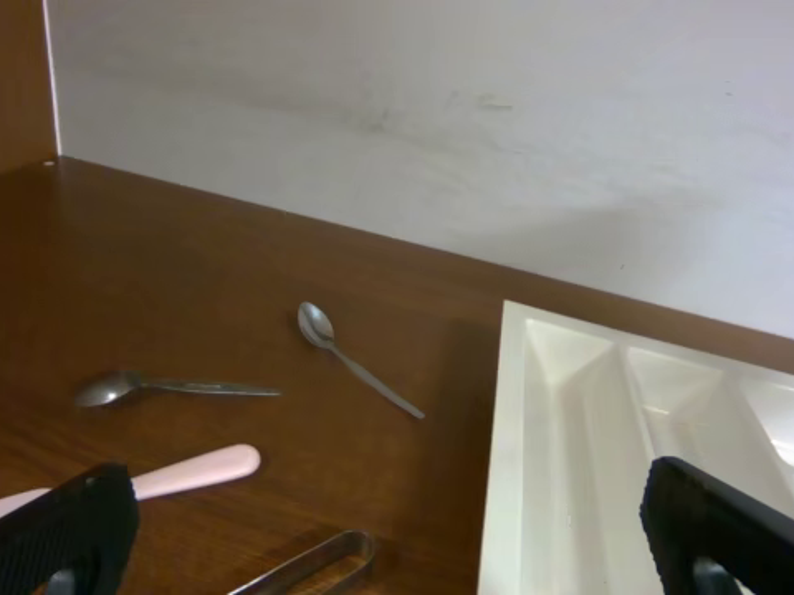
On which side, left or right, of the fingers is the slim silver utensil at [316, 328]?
left

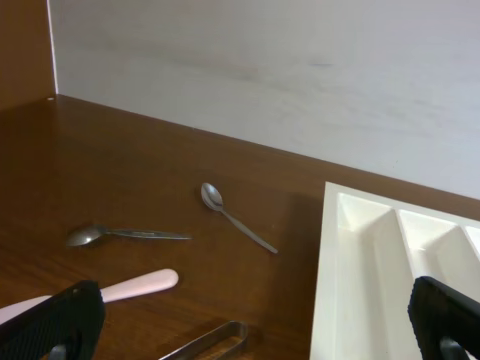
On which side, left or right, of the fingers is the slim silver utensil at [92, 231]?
left

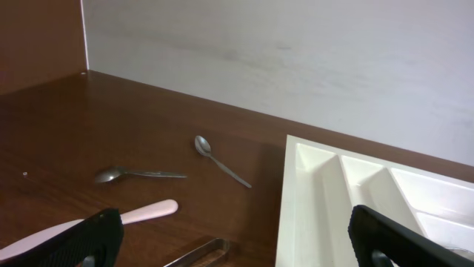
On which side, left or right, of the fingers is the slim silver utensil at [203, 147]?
left

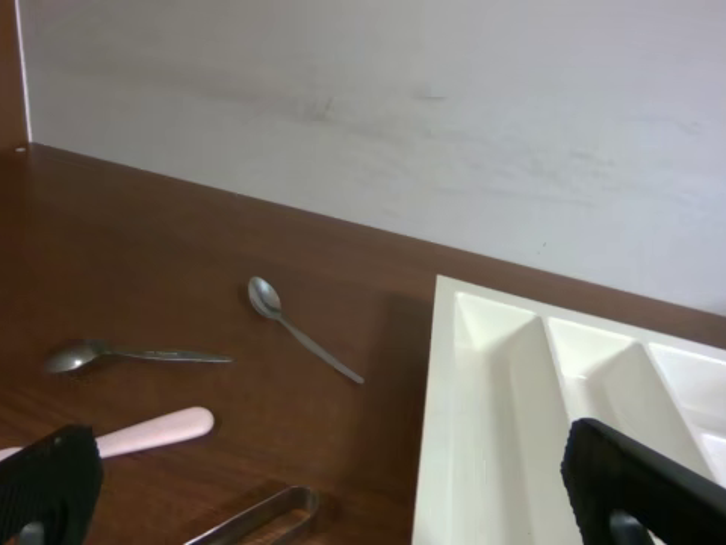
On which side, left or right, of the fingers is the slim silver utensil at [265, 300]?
left

